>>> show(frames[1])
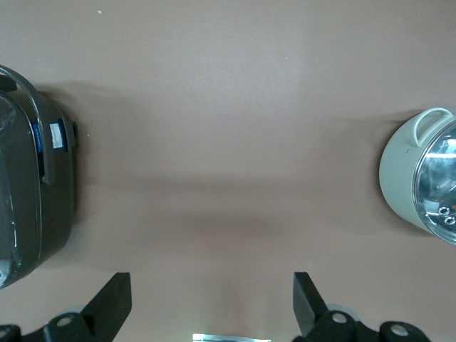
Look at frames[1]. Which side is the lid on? Left
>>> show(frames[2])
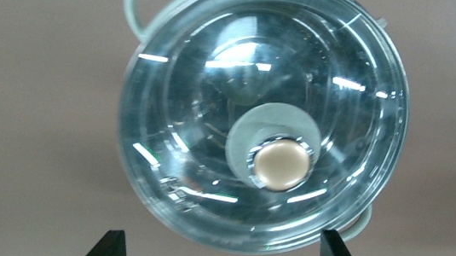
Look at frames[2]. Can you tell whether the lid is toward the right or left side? Right
